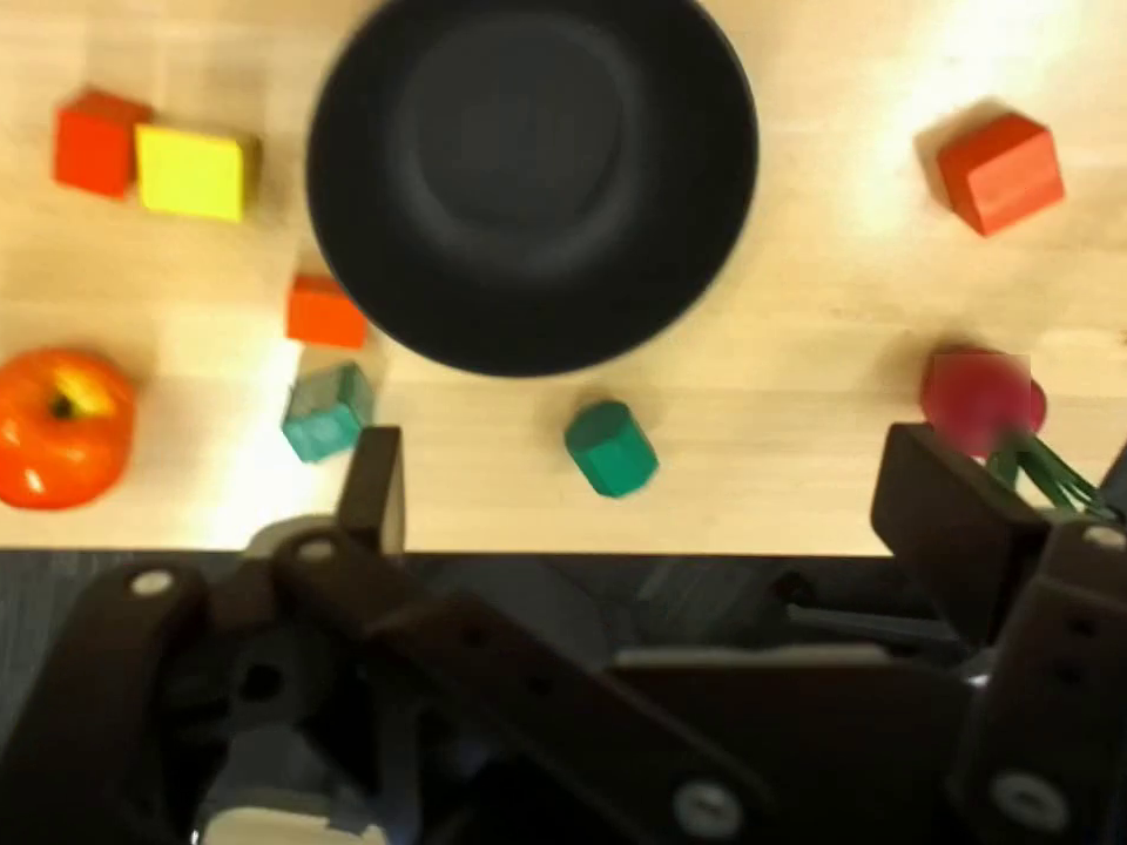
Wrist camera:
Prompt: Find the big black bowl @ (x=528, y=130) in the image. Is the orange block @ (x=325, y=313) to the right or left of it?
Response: left

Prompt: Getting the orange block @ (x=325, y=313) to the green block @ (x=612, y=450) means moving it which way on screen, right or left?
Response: right

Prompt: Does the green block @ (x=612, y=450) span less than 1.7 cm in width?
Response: no

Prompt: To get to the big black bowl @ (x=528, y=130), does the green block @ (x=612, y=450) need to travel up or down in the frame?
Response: up

